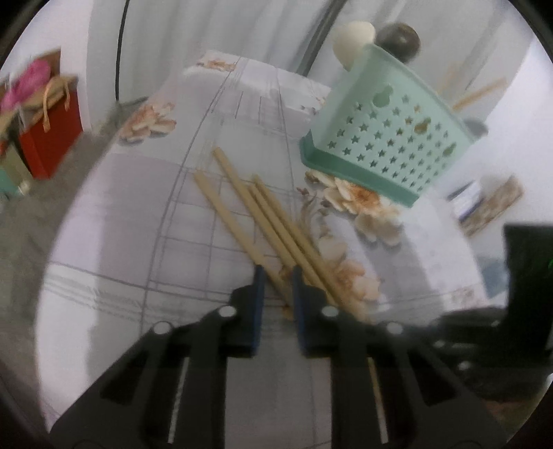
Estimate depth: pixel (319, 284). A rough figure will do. 0.14 m
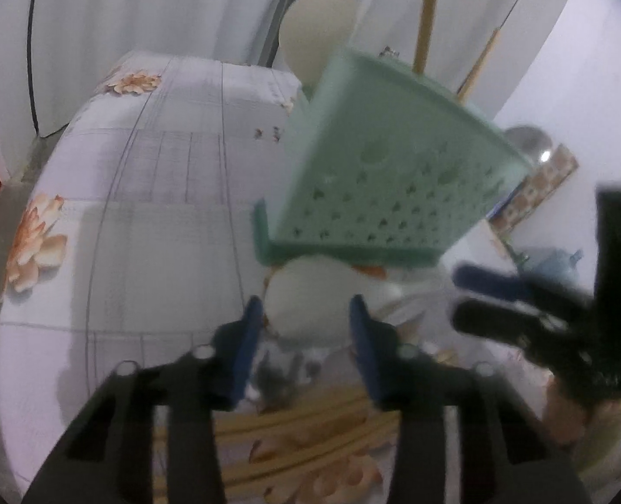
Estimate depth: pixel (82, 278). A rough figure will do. 0.12 m
